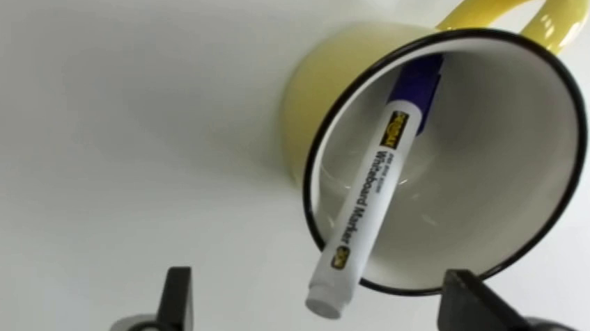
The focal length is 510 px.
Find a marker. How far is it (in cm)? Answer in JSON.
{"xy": [338, 268], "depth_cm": 15.9}
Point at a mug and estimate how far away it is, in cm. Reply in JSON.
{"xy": [497, 156], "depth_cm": 20.4}
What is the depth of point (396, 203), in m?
0.238
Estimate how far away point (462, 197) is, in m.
0.218
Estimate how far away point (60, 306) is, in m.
0.292
